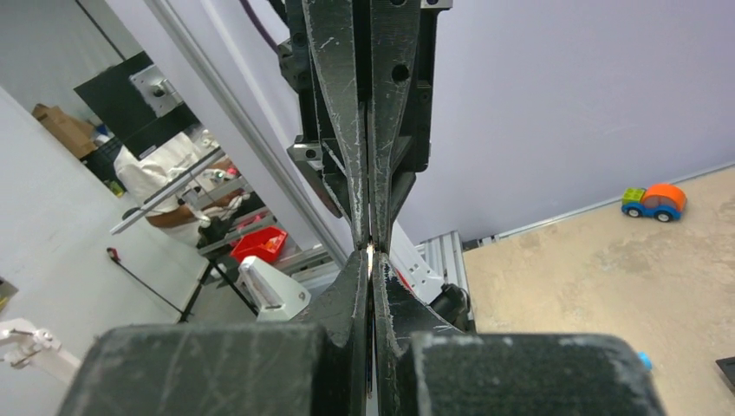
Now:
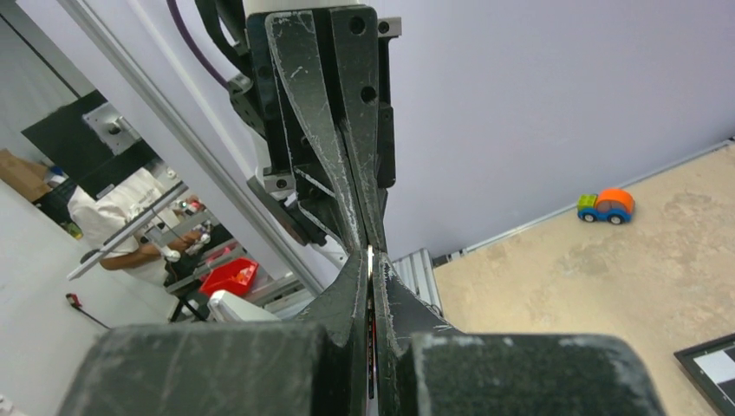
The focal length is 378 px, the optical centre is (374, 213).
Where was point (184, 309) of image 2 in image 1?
[213, 272]
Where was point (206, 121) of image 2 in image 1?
[247, 88]
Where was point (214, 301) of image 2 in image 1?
[245, 265]
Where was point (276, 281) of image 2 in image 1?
[304, 252]
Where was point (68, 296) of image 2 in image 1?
[108, 250]
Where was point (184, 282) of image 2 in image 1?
[215, 245]
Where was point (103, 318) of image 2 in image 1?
[139, 273]
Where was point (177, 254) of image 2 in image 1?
[208, 219]
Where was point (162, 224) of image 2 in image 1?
[198, 188]
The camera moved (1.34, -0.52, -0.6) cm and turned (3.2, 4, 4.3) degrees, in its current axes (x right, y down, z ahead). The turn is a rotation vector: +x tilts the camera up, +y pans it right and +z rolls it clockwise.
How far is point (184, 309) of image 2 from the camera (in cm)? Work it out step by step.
Match in image 1: (213, 272)
Lens distortion: small
Without the rotation = (213, 272) rotated by (-3.2, -4, -4.3) degrees = (185, 310)
Disparity in x = 185 - 184 = 1 px, too small to triangulate
Depth ~ 303.4 cm
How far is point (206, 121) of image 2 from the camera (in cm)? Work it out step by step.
Match in image 1: (247, 88)
Lens distortion: small
Without the rotation = (247, 88) rotated by (-3.2, -4, -4.3) degrees = (211, 119)
Disparity in x = 211 - 206 = 5 px, too small to triangulate
Depth ~ 79.6 cm
